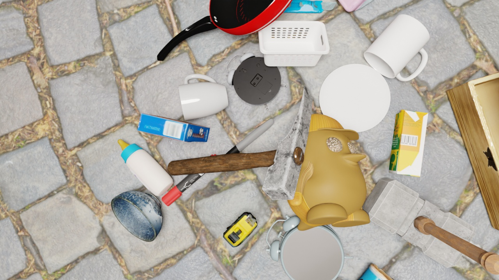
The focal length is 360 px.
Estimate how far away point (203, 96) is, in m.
0.69
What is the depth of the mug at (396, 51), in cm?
67.1
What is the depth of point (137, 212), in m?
0.69
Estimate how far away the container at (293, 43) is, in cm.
68.4
